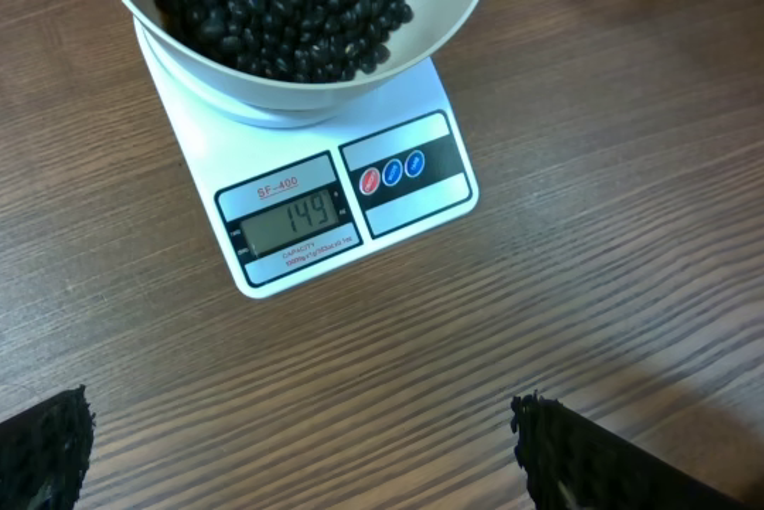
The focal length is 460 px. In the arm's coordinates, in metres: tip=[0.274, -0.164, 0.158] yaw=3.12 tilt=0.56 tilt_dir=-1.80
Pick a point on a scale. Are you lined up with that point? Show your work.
Scale: pixel (435, 191)
Going straight down, the gripper lands at: (274, 342)
Error right in the image ≈ 0.091 m
Error up in the image ≈ 0.087 m
Image right, in the arm's axes = (cos(yaw), sin(yaw)) = (cos(3.12), sin(3.12)) = (-1.000, 0.022)
Image up, in the arm's axes = (-sin(yaw), cos(yaw)) = (-0.022, -1.000)
Move = error right · image right + error up · image up = 0.091 · (-1.000, 0.022) + 0.087 · (-0.022, -1.000) = (-0.093, -0.085) m
New position = tip + move = (0.274, -0.164) + (-0.093, -0.085) = (0.181, -0.249) m
Length of the move = √((-0.093)² + (-0.085)²) = 0.126 m
Lined up (within 0.02 m)? 0.126 ≥ 0.02, so no
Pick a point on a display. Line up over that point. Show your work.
Display: pixel (290, 224)
Going straight down, the gripper lands at: (274, 342)
Error right in the image ≈ 0.008 m
Error up in the image ≈ 0.065 m
Image right, in the arm's axes = (cos(yaw), sin(yaw)) = (cos(3.12), sin(3.12)) = (-1.000, 0.022)
Image up, in the arm's axes = (-sin(yaw), cos(yaw)) = (-0.022, -1.000)
Move = error right · image right + error up · image up = 0.008 · (-1.000, 0.022) + 0.065 · (-0.022, -1.000) = (-0.009, -0.065) m
New position = tip + move = (0.274, -0.164) + (-0.009, -0.065) = (0.265, -0.229) m
Length of the move = √((-0.009)² + (-0.065)²) = 0.066 m
Already lined up (within 0.02 m)? 0.066 ≥ 0.02, so no
